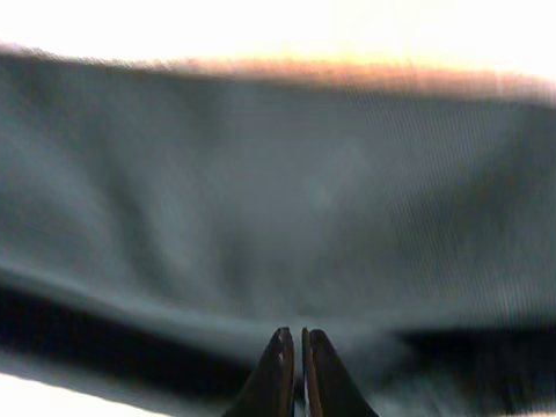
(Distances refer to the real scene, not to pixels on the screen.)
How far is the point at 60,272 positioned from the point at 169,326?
0.041 m

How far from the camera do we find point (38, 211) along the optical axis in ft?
0.414

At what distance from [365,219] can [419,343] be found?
4.7 cm

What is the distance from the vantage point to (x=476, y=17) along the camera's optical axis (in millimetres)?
86

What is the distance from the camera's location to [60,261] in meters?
0.131

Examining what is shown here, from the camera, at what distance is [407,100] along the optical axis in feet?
0.324

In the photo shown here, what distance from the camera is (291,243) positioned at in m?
0.119

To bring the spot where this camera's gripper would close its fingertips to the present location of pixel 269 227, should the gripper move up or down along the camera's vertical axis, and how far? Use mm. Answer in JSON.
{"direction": "up", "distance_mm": 29}

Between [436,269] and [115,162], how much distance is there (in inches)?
4.10

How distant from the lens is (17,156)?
0.121 metres

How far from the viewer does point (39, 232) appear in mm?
128

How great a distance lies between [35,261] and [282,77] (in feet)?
0.338

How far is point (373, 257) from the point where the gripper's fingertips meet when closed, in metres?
0.037

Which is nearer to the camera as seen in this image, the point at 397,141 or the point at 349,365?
the point at 397,141

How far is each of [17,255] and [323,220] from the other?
10.4 cm

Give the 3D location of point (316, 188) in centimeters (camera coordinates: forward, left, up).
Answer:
(11.1, -1.2, 0.6)

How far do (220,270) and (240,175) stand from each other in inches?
1.29

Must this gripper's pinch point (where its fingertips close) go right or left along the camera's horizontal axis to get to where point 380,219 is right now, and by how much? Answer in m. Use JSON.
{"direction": "right", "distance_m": 0.024}

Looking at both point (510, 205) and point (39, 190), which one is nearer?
point (510, 205)

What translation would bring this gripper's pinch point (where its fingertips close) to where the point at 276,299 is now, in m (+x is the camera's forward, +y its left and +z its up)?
(0.030, 0.007, 0.004)

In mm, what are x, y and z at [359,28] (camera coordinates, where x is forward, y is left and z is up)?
(92, -21, 45)

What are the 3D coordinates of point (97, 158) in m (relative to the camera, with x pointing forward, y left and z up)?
(0.119, 0.055, 0.015)

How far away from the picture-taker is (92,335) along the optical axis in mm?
139

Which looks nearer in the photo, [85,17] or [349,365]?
[85,17]

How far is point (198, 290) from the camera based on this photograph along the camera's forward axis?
0.417 ft
